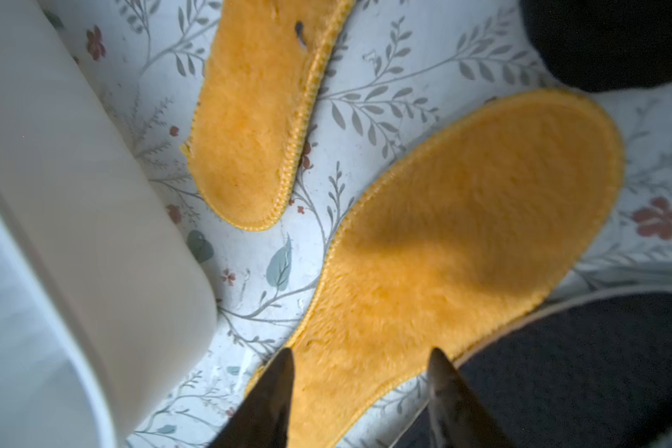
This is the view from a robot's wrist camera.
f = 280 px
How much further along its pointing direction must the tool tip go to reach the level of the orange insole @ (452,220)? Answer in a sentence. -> The fingertips would draw level with the orange insole @ (452,220) after a forward move of 3.4 cm.
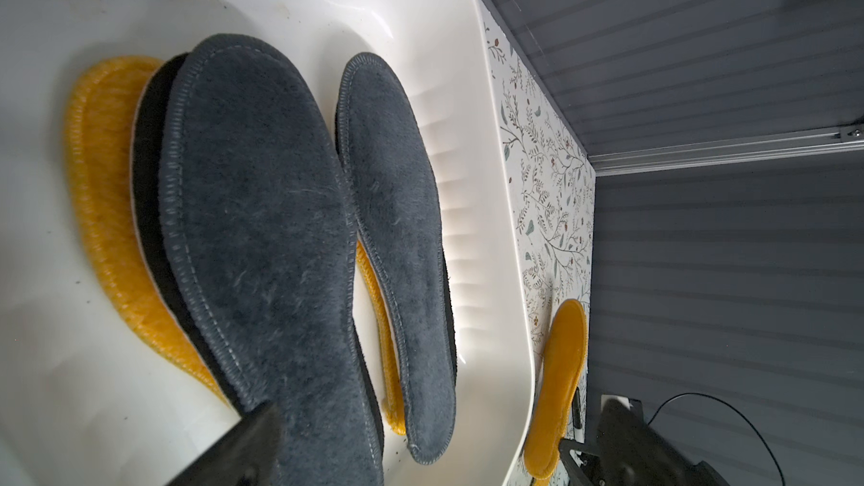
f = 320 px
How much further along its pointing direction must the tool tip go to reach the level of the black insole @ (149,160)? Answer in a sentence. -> The fingertips would draw level with the black insole @ (149,160) after a forward move of 5.7 cm.
